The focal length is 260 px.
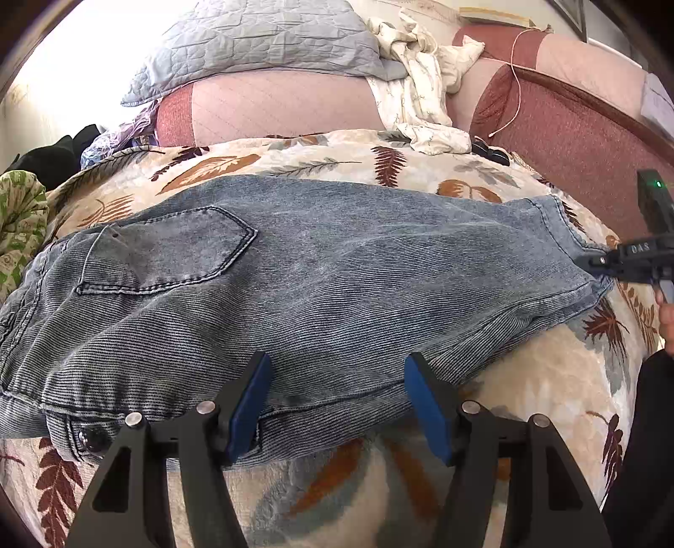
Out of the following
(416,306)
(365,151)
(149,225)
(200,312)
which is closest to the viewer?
(200,312)

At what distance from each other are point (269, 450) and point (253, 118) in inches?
22.33

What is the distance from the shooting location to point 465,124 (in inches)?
23.98

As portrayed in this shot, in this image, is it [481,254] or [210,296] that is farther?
[481,254]

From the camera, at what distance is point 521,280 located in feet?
0.552

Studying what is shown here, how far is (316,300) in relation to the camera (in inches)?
5.62

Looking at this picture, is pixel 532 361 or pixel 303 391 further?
pixel 532 361

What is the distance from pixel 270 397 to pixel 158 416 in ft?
0.164

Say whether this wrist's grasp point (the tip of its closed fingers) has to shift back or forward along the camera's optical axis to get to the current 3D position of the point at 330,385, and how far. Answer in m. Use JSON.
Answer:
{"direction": "back", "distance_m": 0.019}

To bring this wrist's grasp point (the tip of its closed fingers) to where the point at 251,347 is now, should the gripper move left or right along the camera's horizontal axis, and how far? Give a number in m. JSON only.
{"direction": "left", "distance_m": 0.040}

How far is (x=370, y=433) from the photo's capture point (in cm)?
10.5

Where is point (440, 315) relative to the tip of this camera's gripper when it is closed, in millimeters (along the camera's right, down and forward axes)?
(61, -20, 12)

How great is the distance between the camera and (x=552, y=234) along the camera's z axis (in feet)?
0.758

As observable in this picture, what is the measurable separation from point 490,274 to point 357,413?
141mm

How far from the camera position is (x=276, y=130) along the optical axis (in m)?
0.464

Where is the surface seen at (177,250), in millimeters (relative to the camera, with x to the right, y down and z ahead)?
(-109, -27, 153)

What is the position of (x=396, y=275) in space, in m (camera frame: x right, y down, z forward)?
(0.038, -0.009, 0.160)

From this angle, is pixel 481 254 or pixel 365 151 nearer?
pixel 481 254

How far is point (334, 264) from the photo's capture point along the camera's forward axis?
0.166m

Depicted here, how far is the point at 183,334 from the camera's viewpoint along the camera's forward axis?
101 mm

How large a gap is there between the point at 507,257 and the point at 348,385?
172 millimetres

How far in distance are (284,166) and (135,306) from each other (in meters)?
0.297

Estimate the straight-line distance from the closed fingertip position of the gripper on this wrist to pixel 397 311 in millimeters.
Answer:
42

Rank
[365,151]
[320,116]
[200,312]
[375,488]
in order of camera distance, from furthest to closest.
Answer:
[320,116]
[365,151]
[200,312]
[375,488]

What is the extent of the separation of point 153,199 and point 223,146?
22.3 centimetres

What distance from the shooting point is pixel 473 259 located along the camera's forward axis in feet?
0.574

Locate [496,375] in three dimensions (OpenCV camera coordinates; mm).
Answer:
(95, 50, 126)
